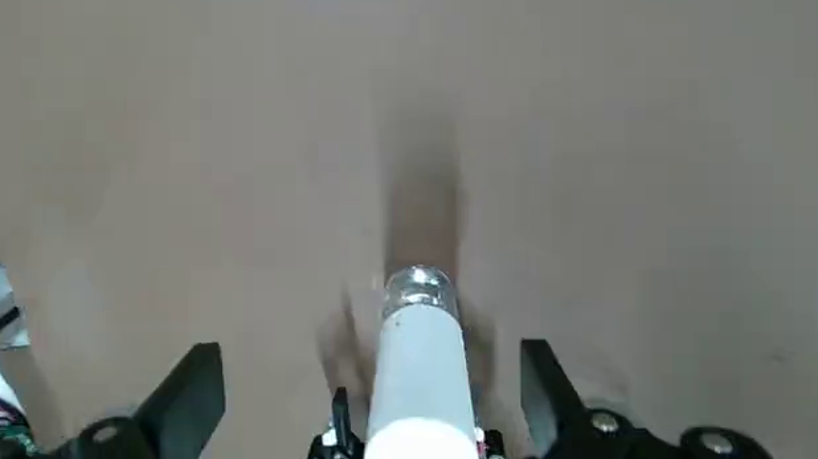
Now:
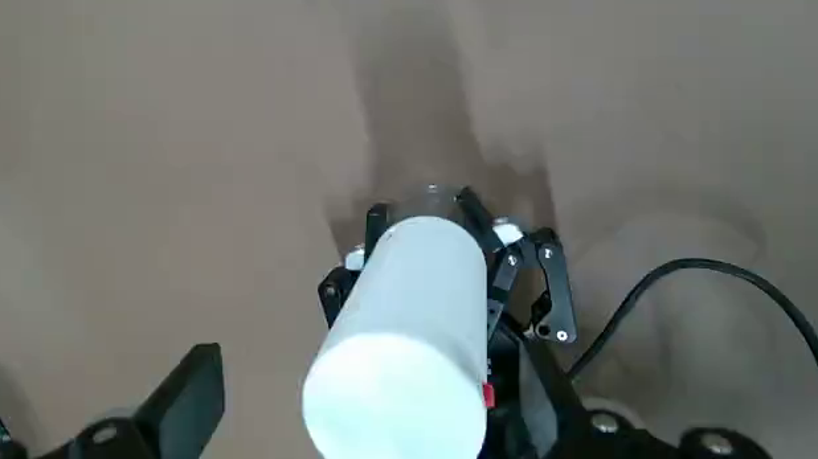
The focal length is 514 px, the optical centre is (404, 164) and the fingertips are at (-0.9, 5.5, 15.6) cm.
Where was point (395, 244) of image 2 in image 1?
[403, 332]
